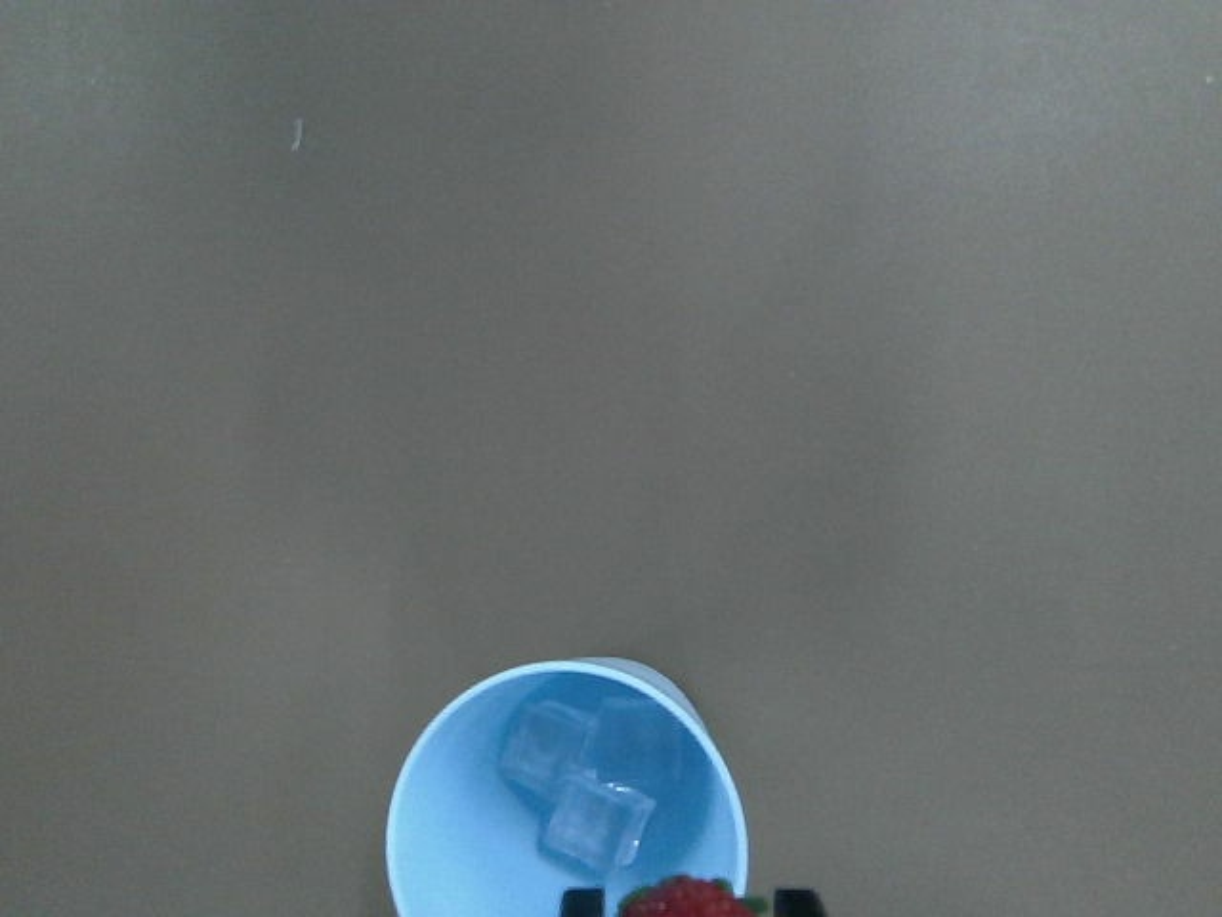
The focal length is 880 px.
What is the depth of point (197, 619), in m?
0.286
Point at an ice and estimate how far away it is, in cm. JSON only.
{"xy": [596, 826], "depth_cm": 25.8}
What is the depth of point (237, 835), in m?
0.278
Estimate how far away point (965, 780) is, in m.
0.254
